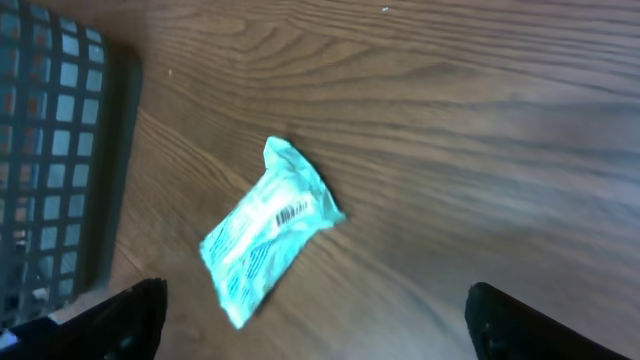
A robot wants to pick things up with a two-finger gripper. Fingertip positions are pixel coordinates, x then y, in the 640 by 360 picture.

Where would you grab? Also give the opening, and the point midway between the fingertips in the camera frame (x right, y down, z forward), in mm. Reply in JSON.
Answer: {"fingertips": [[236, 201], [298, 286]], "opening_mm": 87, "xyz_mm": [-39, 47, 244]}

